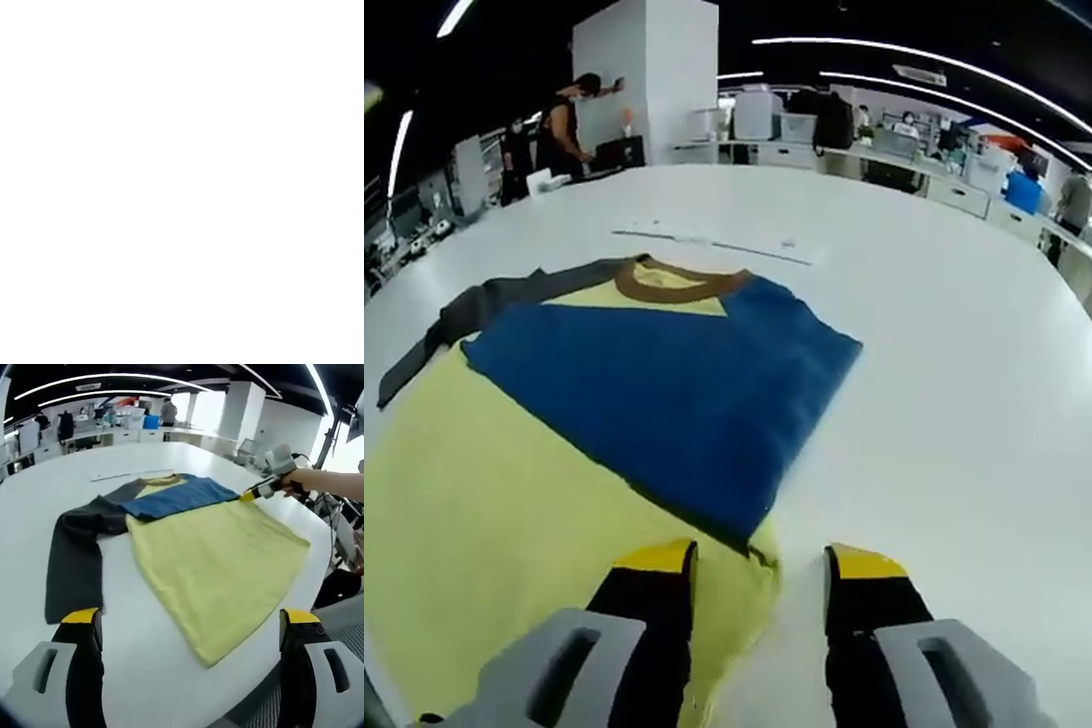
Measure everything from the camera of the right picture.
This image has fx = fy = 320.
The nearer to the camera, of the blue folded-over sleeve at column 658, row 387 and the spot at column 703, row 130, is the blue folded-over sleeve at column 658, row 387.
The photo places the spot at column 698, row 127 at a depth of two hundred five centimetres.
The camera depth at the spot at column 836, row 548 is nine centimetres.
